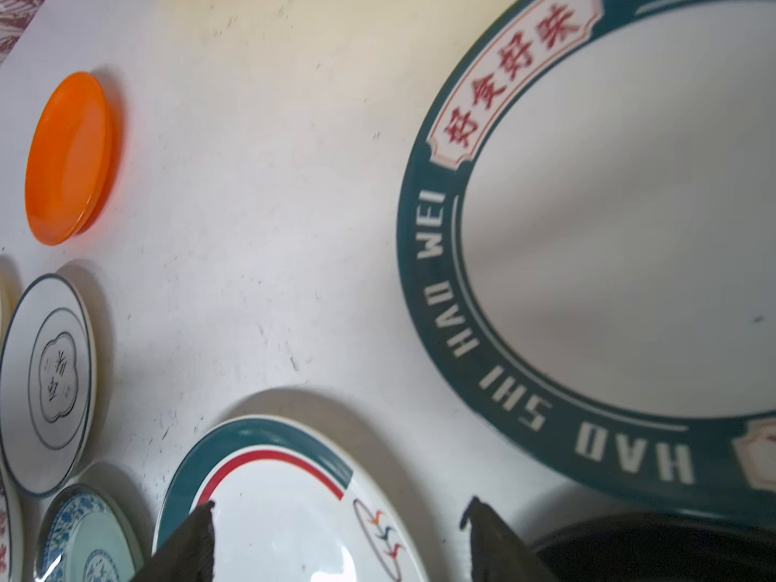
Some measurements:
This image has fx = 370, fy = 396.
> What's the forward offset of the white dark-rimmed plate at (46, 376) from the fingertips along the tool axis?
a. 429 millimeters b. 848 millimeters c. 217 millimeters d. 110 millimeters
c
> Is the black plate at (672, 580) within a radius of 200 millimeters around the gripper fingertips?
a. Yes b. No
a
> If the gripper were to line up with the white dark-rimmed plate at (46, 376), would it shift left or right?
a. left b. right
a
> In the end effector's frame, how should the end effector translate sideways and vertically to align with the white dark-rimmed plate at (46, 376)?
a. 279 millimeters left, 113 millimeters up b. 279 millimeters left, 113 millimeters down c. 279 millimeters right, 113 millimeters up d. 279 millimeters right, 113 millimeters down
b
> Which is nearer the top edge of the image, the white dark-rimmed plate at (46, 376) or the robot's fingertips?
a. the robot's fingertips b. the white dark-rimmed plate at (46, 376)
b
